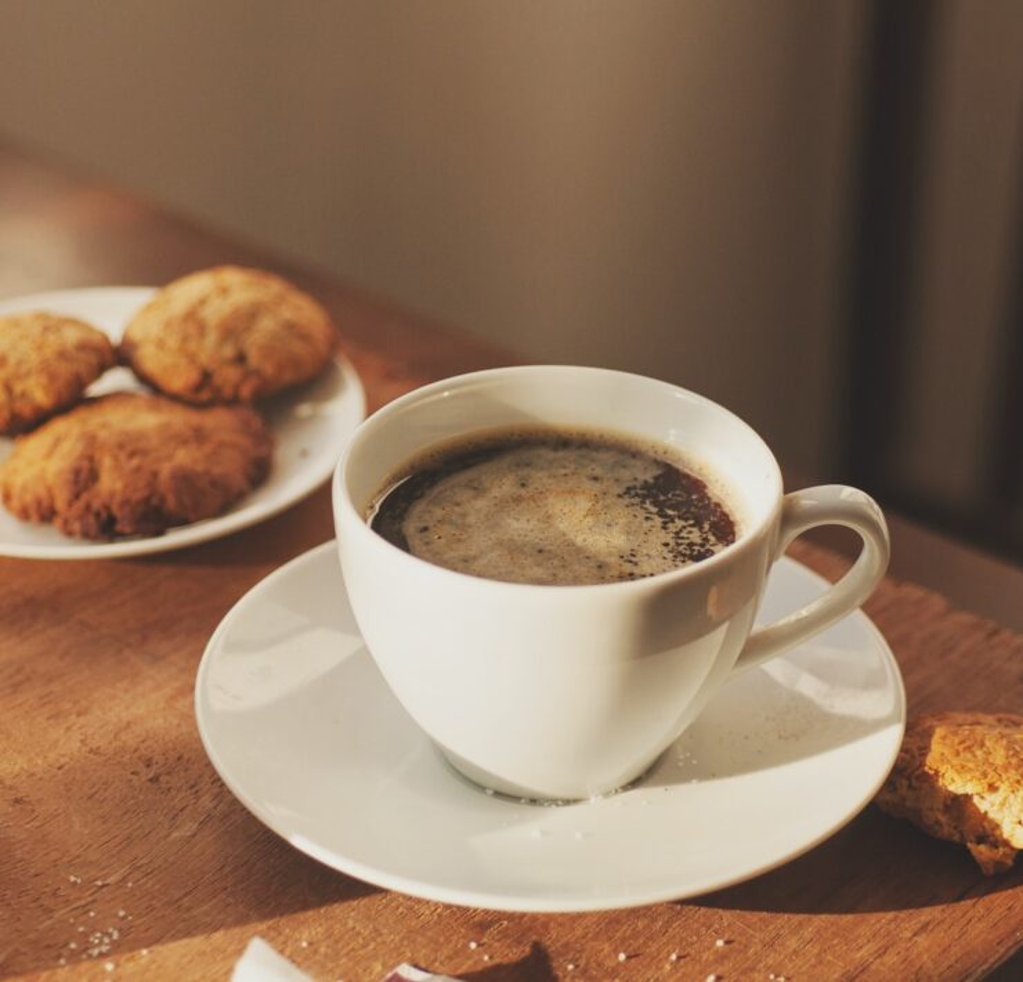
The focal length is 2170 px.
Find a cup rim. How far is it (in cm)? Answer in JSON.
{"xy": [559, 588], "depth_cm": 41.3}
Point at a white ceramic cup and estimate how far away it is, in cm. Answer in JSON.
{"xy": [578, 639], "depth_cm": 41.9}
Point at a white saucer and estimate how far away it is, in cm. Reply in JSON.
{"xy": [527, 852], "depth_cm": 43.2}
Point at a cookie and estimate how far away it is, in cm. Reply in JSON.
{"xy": [228, 338], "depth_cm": 61.3}
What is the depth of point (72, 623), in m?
0.533
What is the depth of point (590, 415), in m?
0.497
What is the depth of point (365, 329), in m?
0.695
